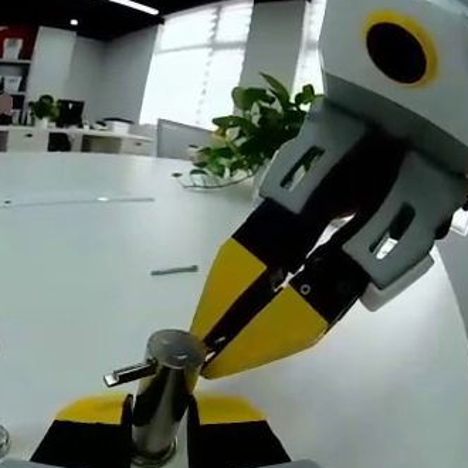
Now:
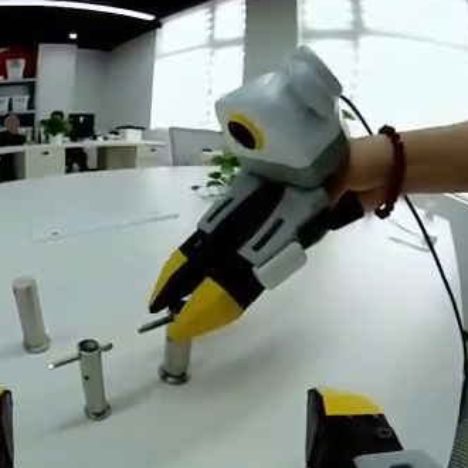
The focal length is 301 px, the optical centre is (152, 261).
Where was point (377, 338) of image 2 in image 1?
[389, 361]
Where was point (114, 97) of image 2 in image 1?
[106, 88]
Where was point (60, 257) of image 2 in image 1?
[4, 226]
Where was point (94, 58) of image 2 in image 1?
[92, 48]
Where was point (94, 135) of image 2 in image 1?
[80, 123]
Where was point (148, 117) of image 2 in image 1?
[137, 112]
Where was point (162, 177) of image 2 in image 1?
[143, 165]
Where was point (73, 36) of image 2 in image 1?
[74, 22]
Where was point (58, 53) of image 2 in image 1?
[57, 38]
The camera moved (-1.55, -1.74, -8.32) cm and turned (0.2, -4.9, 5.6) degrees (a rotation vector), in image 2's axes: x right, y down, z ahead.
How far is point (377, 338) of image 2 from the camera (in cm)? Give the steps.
Match in image 1: (389, 361)
Lens distortion: too large to triangulate
Estimated depth ≈ 26.2 cm
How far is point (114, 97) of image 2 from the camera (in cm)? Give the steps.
Match in image 1: (106, 88)
Lens distortion: too large to triangulate
Estimated depth ≈ 510.9 cm
